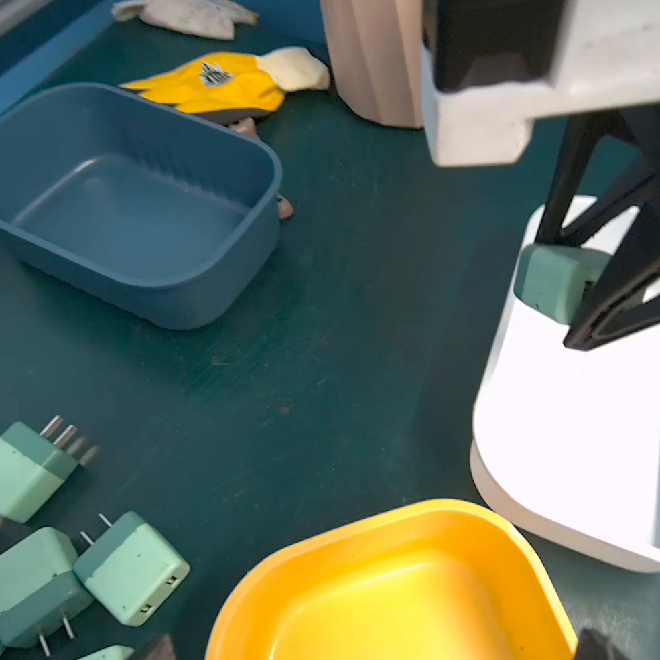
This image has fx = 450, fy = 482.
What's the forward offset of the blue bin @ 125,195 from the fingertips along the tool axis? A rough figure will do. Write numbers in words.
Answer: Three hundred sixty-six millimetres.
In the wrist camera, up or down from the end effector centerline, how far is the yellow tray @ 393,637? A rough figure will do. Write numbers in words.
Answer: One hundred forty-five millimetres down.
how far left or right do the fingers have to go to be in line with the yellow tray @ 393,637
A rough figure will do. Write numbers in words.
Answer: Ten millimetres to the right.
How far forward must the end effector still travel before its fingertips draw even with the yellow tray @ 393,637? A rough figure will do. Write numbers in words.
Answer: Ninety-nine millimetres.
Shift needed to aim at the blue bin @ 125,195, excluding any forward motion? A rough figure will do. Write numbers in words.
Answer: Two hundred twenty-four millimetres to the left, then forty millimetres up.
